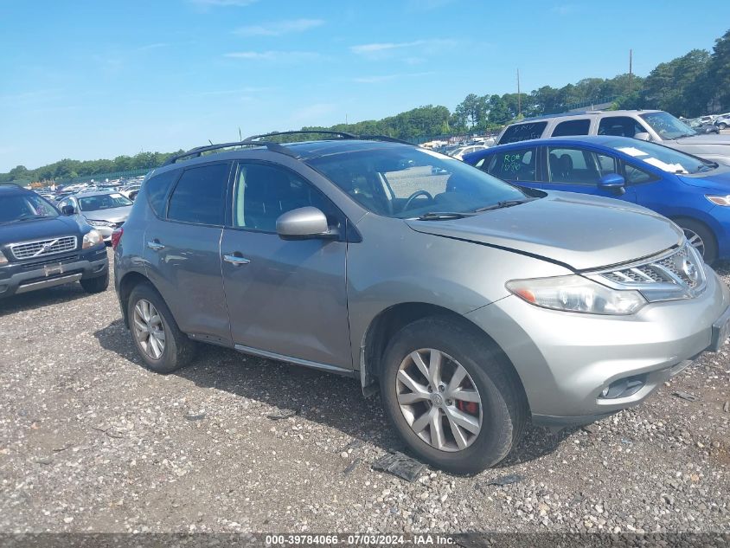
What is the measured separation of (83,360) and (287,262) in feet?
10.4

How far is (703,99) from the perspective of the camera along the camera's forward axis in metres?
65.3

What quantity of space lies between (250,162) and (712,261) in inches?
200

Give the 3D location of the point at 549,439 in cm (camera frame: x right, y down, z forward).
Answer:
(108, 97, 349)

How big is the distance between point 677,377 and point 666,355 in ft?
5.12

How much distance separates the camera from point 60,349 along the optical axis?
20.5 feet

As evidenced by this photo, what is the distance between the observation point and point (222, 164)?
4.50 meters

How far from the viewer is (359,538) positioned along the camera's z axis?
2.79 m

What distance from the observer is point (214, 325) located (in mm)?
4437

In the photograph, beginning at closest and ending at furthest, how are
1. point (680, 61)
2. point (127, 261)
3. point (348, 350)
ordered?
point (348, 350) → point (127, 261) → point (680, 61)

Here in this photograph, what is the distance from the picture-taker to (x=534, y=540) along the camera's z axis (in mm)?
2661

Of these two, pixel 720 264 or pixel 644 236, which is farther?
pixel 720 264

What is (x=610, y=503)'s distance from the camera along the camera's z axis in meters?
2.86

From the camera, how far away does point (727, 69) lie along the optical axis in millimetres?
62184

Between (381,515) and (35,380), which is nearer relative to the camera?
(381,515)

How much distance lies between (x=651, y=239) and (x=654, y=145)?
4.87 metres

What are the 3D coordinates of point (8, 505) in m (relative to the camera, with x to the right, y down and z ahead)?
(-2.02, 1.31, 3.37)

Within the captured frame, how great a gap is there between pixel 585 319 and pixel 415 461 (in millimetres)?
1274

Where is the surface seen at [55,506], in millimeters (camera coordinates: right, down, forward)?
(-1714, 1290, 3303)

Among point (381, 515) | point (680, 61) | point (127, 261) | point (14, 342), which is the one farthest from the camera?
point (680, 61)

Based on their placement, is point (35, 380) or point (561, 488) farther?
point (35, 380)

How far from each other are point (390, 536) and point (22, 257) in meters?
7.03

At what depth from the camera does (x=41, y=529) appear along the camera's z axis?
10.2 feet
